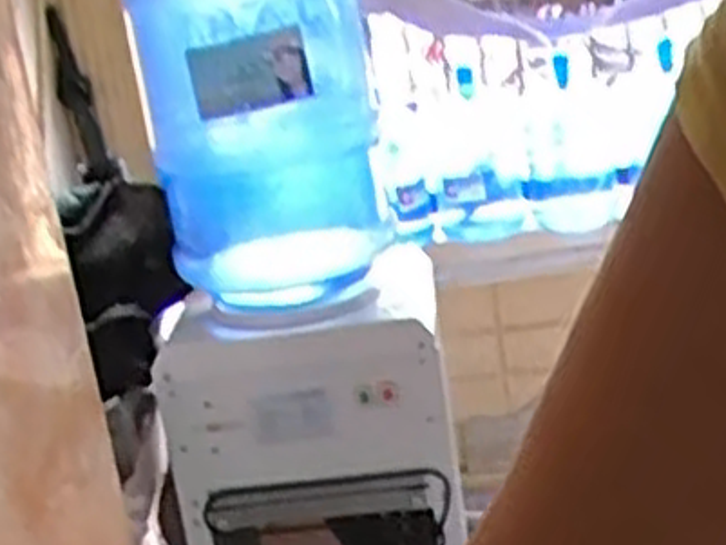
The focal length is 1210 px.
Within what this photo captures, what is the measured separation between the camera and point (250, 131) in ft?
4.442

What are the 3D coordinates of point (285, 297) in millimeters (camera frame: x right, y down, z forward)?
(-82, 27, 1268)

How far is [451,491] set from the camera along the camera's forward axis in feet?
4.326

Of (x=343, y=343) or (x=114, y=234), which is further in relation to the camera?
(x=114, y=234)

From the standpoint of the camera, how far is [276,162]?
4.430ft

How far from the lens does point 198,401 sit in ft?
4.397

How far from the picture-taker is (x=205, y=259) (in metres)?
1.390

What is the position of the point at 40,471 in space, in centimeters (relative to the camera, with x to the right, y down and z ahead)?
(-21.1, 13.0, 78.7)

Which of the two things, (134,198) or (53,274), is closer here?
(53,274)

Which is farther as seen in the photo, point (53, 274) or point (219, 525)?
point (219, 525)

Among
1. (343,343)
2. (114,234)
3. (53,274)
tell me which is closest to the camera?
(53,274)

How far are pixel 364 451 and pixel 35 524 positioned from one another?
1.851 feet

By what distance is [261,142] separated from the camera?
1.358 metres

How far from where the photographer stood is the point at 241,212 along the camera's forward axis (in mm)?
1331

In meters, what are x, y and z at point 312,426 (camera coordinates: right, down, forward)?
(-0.054, 0.162, 1.272)

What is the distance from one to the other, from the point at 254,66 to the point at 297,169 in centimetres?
17.0

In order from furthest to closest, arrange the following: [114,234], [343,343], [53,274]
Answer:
1. [114,234]
2. [343,343]
3. [53,274]

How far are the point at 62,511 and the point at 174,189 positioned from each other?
1.885 ft

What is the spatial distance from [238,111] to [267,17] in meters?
0.268

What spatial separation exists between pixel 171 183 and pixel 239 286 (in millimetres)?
138

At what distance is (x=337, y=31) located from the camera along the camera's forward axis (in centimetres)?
135.6

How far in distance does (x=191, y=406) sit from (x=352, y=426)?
0.189 metres

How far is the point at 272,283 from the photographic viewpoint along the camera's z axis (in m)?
1.262
